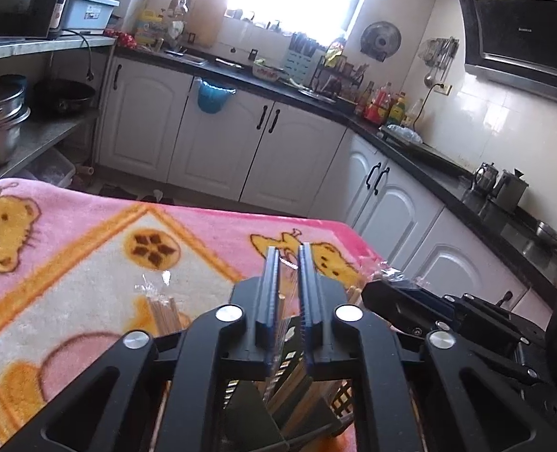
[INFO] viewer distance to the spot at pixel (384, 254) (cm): 106.3
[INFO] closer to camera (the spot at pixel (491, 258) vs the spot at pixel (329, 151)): spot at pixel (491, 258)
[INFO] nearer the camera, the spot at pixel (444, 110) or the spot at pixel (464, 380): spot at pixel (464, 380)
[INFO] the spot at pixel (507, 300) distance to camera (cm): 54.9
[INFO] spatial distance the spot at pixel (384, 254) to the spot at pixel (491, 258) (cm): 46.2
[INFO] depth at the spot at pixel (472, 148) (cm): 129.6
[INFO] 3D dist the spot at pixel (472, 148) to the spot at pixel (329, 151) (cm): 79.0
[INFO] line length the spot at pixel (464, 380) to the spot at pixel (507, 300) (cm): 71.8
